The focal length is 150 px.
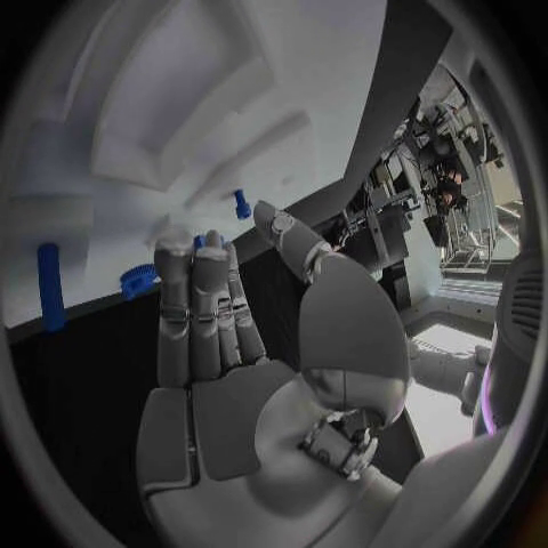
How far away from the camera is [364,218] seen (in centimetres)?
112.3

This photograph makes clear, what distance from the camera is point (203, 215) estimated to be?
0.146 meters

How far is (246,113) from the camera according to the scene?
6.6 cm

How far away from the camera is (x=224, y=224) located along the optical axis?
19.6 centimetres

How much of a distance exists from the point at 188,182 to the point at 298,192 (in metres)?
0.157

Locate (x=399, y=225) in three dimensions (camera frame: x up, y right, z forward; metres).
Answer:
(0.314, 1.070, 0.979)

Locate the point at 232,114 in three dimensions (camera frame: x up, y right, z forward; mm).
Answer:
(68, -20, 64)

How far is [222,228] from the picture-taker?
20.6 centimetres

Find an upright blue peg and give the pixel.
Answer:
(48, 285)

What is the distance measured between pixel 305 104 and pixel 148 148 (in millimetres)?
95

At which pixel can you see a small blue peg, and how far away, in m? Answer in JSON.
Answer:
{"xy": [241, 204], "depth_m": 0.126}

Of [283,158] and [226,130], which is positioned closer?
[226,130]

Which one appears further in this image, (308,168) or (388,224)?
(388,224)

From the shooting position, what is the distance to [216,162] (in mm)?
91

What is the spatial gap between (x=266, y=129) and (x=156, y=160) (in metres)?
0.068

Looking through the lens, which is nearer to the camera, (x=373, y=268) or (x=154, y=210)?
(x=154, y=210)

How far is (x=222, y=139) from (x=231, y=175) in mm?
34

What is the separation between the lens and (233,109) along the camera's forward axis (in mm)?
60

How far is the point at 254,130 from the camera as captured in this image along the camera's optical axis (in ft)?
0.260
